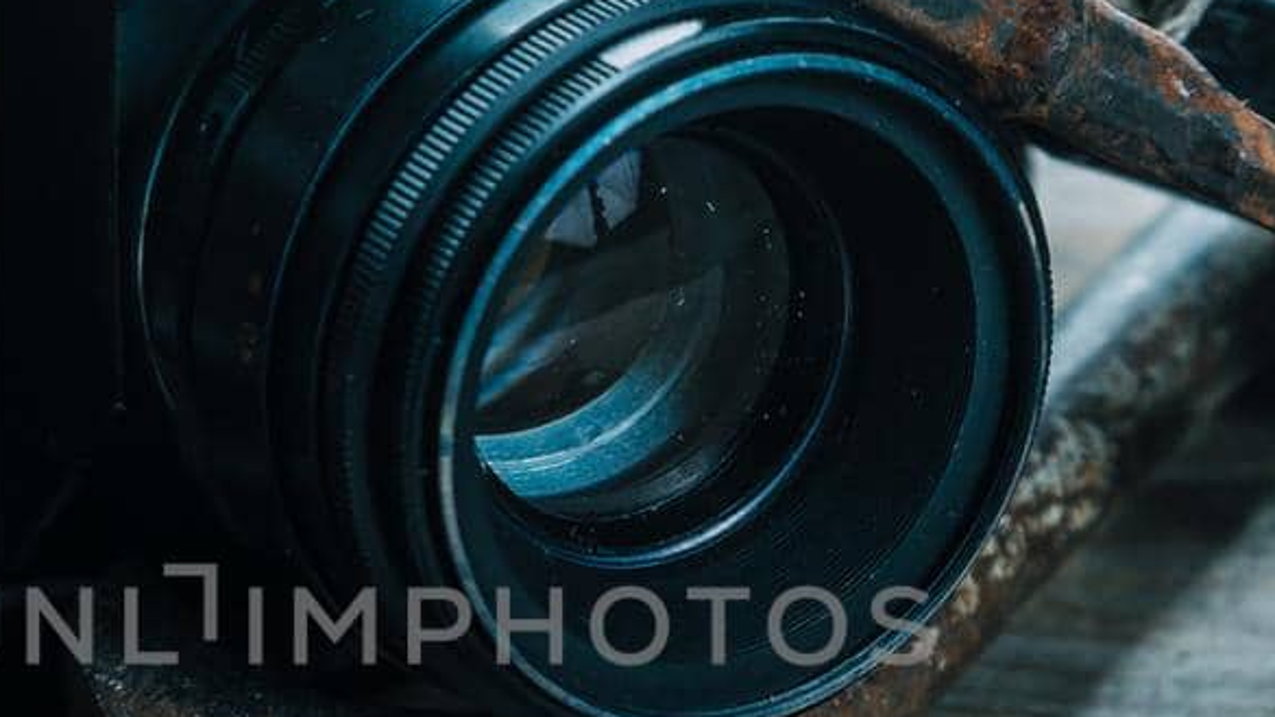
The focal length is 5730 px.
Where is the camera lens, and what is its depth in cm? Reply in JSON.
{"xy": [591, 312], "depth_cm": 49.3}
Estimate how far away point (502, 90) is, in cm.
44.2
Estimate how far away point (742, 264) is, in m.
0.492
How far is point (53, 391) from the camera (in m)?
0.492
